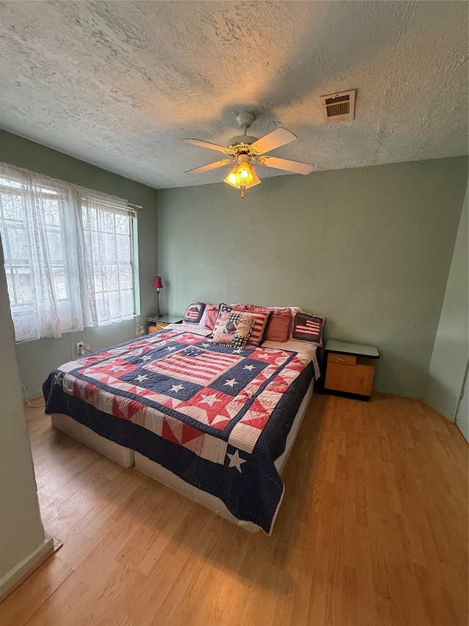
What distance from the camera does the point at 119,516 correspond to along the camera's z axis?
55.3 inches

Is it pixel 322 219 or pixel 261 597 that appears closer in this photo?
pixel 261 597

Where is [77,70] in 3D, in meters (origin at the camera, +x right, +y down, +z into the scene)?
(-0.91, -1.40, 1.41)

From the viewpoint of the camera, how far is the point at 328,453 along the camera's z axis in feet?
6.31

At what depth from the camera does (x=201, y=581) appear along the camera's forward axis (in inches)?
44.5

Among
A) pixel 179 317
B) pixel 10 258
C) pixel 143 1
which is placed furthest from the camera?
pixel 179 317

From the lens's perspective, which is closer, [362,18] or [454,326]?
[362,18]

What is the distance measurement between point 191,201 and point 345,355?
2.90 m

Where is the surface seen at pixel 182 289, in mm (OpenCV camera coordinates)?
(-812, -369, 3834)

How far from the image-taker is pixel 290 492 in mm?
1591

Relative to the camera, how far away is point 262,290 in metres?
3.30

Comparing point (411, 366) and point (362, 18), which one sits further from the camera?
point (411, 366)

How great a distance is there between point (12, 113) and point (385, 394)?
4.36 m

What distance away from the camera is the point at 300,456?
6.17 feet

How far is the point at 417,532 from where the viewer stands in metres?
1.36

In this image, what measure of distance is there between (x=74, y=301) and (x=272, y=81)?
108 inches

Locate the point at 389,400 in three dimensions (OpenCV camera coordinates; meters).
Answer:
(1.72, 0.97, 2.71)

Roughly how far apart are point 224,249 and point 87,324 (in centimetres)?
200

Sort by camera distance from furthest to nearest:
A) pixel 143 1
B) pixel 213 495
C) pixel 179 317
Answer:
pixel 179 317, pixel 213 495, pixel 143 1

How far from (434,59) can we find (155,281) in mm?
3431

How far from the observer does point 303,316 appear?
2971 mm

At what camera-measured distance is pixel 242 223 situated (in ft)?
10.8

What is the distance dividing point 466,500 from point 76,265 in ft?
12.7
